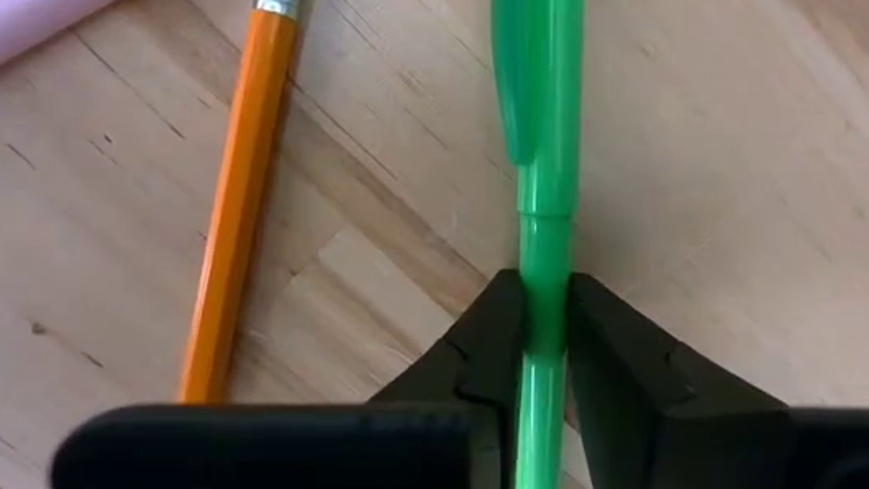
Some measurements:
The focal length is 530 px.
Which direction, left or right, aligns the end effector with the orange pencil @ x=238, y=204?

Left

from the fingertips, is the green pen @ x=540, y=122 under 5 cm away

Yep

